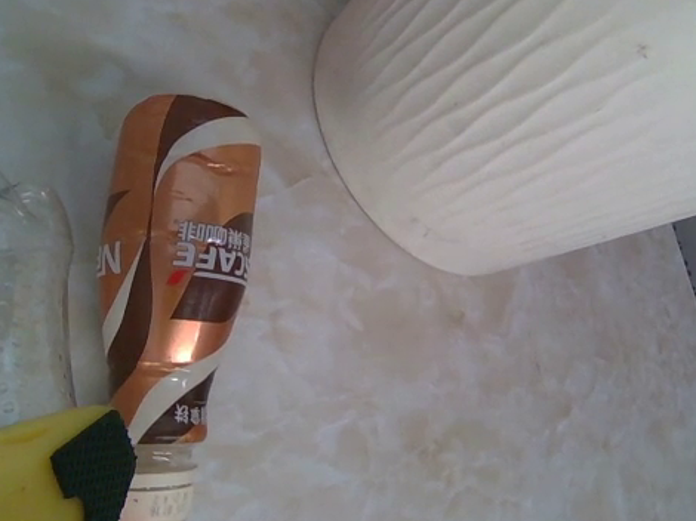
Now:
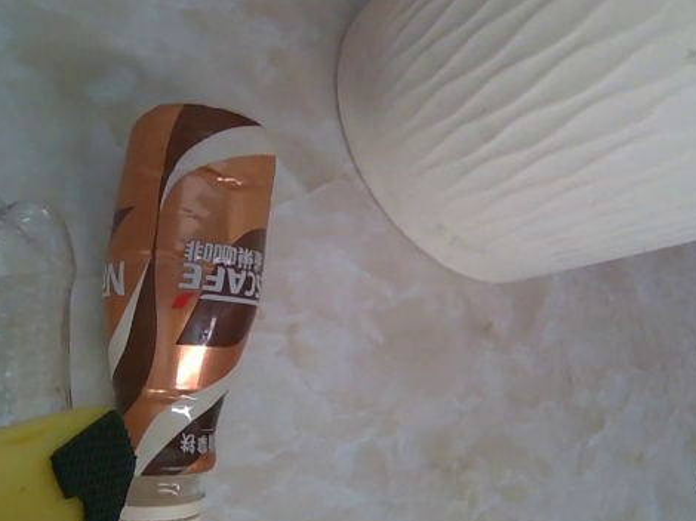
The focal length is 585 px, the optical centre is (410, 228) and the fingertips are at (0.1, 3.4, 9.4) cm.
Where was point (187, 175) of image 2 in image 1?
[179, 161]
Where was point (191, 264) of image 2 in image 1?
[185, 243]
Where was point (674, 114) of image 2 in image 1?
[627, 104]
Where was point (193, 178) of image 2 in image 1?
[185, 163]
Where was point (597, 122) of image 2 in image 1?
[559, 113]
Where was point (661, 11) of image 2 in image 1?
[613, 9]
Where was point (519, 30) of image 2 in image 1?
[486, 30]
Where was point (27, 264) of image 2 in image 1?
[27, 240]
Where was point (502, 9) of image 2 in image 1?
[471, 11]
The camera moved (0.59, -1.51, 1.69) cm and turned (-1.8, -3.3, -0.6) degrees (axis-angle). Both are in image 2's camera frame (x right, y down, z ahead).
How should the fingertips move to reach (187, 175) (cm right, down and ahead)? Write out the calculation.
Same point in image 1: (179, 161)
Lens distortion: small
Without the rotation = (179, 161) rotated by (1.8, 3.3, 0.6) degrees = (217, 142)
Disparity in y = 142 - 175 = -33 px
Pixels from centre = 142 - 228 = -86 px
Depth = (focal length * move down - pixels from centre * move ahead) / disparity = (585 * (-1.51) - (-86) * 1.69) / (-33) = (-883.35 - (-145.34)) / (-33) = -738.01 / (-33) = 22.4 cm
Right of the camera = (x - centre x) * depth / focal length = (187 - 410) * 22.4 / 585 = -8.5 cm
Down from the camera = (y - centre y) * depth / focal length = (175 - 228) * 22.4 / 585 = -2.0 cm
Offset = (right, down, depth) - fingertips = (-8.5, -2.0, 22.4) - (0.1, 3.4, 9.4) = (-8.6, -5.4, 13.0) cm
If I closed now, would that point be between the fingertips? no
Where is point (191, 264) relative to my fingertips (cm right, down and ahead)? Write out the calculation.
Same point in image 1: (185, 243)
Lens distortion: small
Without the rotation = (185, 243) rotated by (1.8, 3.3, 0.6) degrees = (223, 222)
Disparity in y = 222 - 264 = -42 px
Pixels from centre = 222 - 228 = -6 px
Depth = (focal length * move down - pixels from centre * move ahead) / disparity = (585 * (-1.51) - (-6) * 1.69) / (-42) = (-883.35 - (-10.14)) / (-42) = -873.21 / (-42) = 20.8 cm
Right of the camera = (x - centre x) * depth / focal length = (191 - 410) * 20.8 / 585 = -7.8 cm
Down from the camera = (y - centre y) * depth / focal length = (264 - 228) * 20.8 / 585 = 1.3 cm
Offset = (right, down, depth) - fingertips = (-7.8, 1.3, 20.8) - (0.1, 3.4, 9.4) = (-7.9, -2.1, 11.4) cm
If I closed now, would that point be between the fingertips? no
